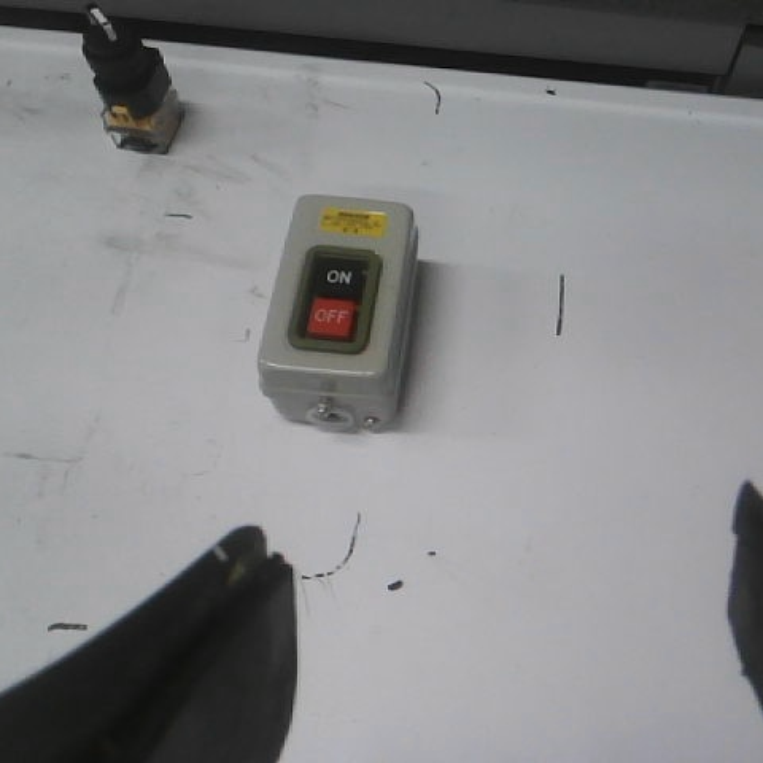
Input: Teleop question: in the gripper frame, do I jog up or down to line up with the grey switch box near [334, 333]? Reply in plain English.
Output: In the gripper frame, pointing straight at the grey switch box near [334, 333] requires the gripper to move down.
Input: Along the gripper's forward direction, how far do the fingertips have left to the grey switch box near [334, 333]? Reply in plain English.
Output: The along-axis distance from the fingertips to the grey switch box near [334, 333] works out to 21.0 centimeters.
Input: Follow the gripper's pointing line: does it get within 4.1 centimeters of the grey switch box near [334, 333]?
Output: no
